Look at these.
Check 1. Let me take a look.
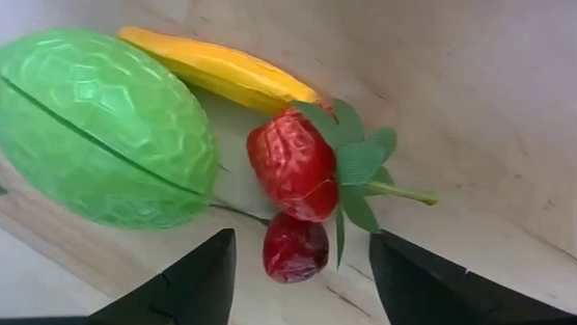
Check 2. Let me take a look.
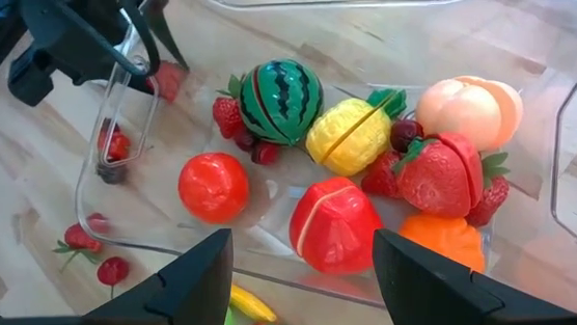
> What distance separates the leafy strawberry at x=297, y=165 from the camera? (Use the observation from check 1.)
8.2 cm
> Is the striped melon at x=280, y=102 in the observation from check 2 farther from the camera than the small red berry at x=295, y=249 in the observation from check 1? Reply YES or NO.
YES
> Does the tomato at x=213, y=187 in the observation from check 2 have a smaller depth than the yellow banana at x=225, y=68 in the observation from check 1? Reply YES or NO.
NO
